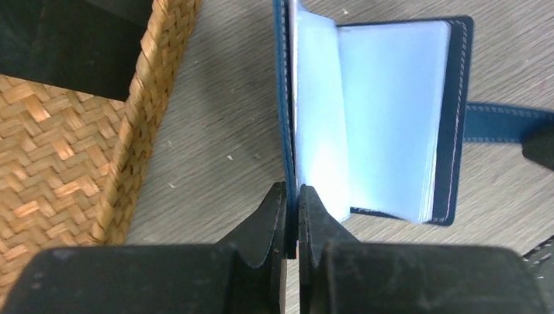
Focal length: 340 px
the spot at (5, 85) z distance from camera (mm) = 163
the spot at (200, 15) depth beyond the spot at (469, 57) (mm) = 29
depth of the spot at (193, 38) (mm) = 175
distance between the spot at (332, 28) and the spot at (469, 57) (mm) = 66
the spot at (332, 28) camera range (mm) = 166
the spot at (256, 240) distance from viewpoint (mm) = 86
